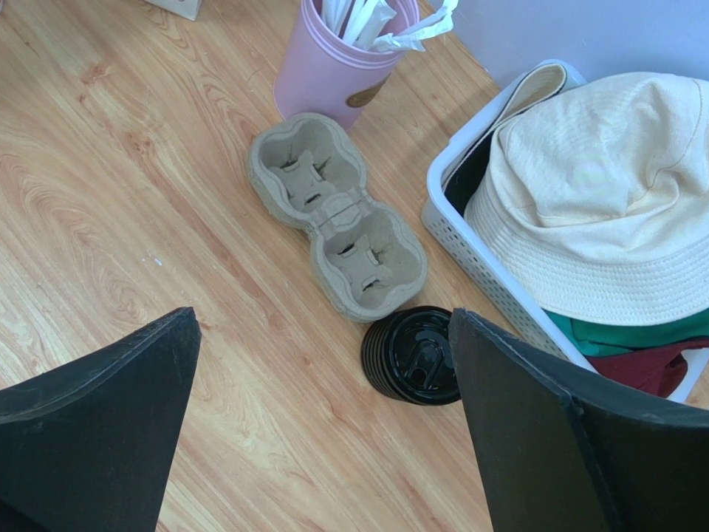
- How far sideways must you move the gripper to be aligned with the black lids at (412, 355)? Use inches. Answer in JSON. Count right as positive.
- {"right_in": 3.1}
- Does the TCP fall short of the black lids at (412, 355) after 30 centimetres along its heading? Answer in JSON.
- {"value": false}
